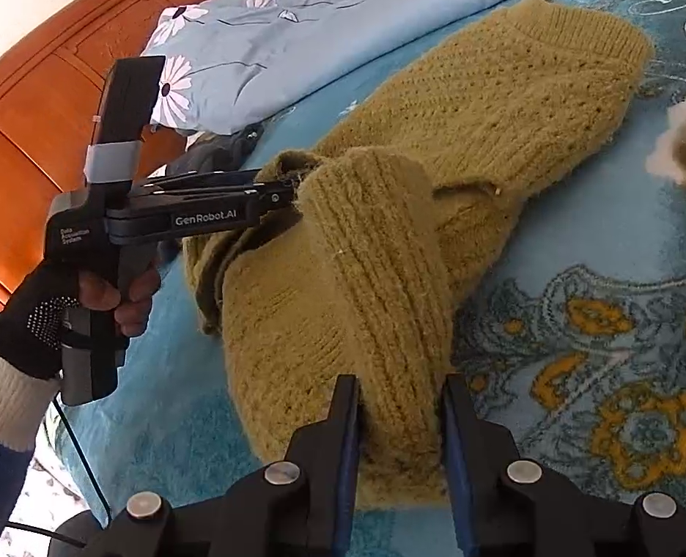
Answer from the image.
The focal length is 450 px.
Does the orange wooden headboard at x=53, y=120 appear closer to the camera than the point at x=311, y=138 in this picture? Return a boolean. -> False
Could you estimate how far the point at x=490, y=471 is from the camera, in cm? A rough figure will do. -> 8 cm.
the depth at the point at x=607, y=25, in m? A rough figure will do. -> 0.19 m.
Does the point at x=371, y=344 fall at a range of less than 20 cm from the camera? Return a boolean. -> True
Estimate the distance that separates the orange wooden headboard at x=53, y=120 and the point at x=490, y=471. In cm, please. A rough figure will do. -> 120 cm.
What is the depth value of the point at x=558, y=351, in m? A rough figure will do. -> 0.15 m.
